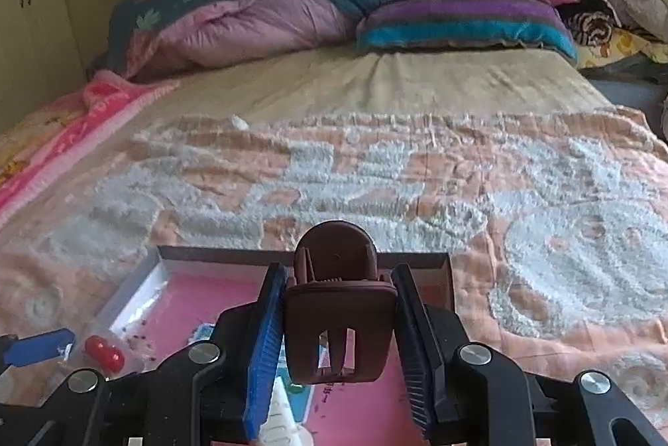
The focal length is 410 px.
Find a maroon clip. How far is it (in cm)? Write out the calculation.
Position in the image: (336, 295)
Edge pixels: (283, 302), (395, 302)
Size in the image = 395 - 283 = 112 px
Actual size ≈ 2.8 cm
Distance = focal length × actual size / size in the image = 410 × 2.8 / 112 = 10.2 cm
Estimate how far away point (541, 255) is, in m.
0.357
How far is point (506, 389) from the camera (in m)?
0.061
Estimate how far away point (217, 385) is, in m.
0.069
